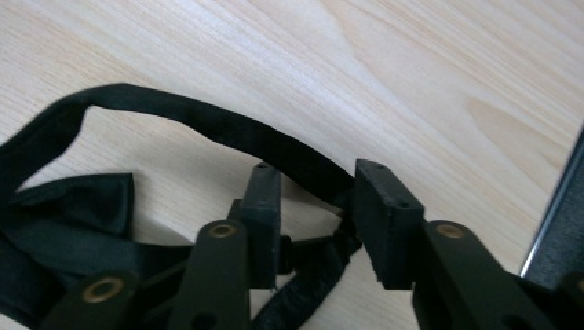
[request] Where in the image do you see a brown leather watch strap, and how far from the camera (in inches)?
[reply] Not in frame.
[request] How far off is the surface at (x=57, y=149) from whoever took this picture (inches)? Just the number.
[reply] 4.3
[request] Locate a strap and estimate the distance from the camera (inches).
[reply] (x=227, y=131), 4.7 inches
